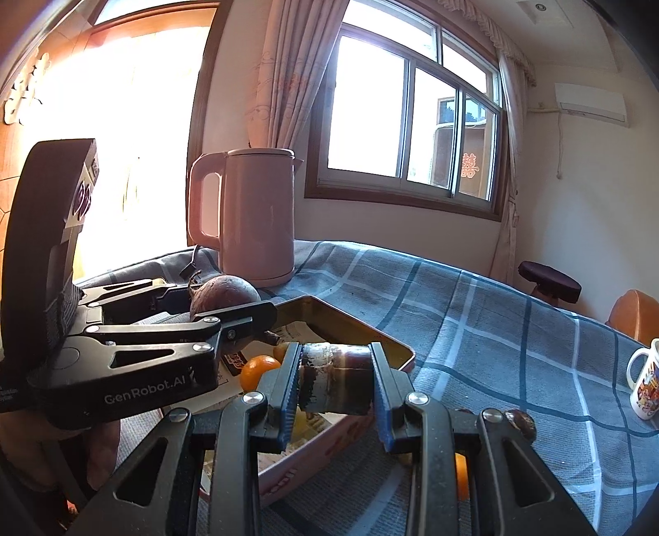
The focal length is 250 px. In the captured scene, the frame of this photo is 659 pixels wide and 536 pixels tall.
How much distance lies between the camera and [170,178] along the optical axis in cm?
87.4

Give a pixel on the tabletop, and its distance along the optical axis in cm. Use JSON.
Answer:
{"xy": [494, 330], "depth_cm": 30.1}

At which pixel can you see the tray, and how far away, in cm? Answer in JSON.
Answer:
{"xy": [371, 333], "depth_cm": 24.0}

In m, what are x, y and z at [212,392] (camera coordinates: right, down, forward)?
(-0.107, 0.096, 0.191)

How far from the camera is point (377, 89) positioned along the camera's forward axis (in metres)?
1.118

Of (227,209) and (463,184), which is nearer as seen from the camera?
(227,209)

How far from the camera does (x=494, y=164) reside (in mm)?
1695

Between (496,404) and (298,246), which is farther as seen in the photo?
(298,246)

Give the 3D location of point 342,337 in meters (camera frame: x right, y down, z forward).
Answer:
(0.011, 0.058, 0.273)

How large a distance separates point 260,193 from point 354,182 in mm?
1005

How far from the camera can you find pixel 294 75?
2.505ft

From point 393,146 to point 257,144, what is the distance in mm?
834

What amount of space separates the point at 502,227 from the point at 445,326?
2176mm

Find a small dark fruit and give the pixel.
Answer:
(523, 420)

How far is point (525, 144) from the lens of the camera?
161.1cm

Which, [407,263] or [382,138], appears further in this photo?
[382,138]

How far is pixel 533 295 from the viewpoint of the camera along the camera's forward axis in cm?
154.5

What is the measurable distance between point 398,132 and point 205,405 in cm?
158.6

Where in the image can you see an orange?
(259,370)

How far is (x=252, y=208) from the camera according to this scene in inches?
14.73

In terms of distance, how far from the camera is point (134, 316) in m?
0.124
